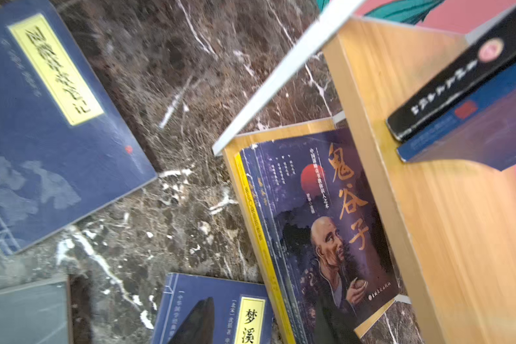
The off-center distance of the navy book at [48, 157] from the gripper centerline is 19.8 cm left.
Only counting the approach direction, the navy book at [48, 157] is forward of the fingertip plane by 13.6 cm.
Measured in the wrist cam image, the navy book at [48, 157]'s vertical distance from the end effector's aim line is 1.7 cm up.
